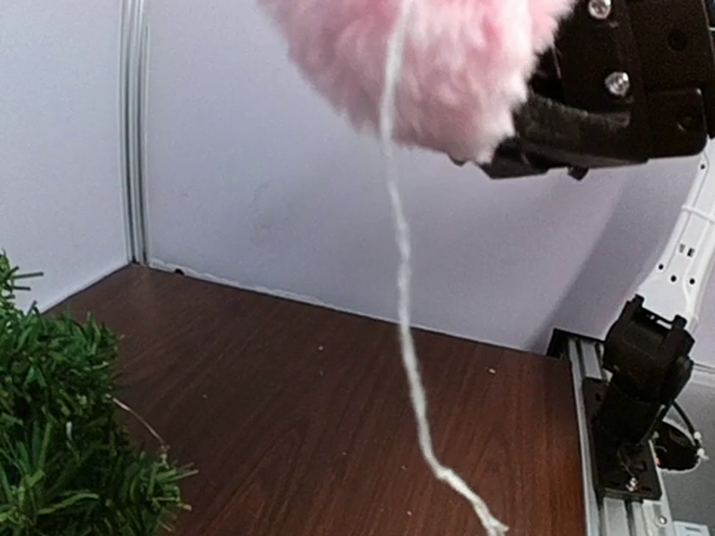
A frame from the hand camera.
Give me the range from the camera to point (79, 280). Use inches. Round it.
I'd estimate 28 in.
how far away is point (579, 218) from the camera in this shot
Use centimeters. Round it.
That's 61 cm.
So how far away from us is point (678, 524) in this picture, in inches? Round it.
I'd estimate 13 in.
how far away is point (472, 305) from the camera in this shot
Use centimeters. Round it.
Roughly 69 cm.
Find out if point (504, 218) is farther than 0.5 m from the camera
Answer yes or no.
yes
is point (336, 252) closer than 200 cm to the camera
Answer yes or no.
yes
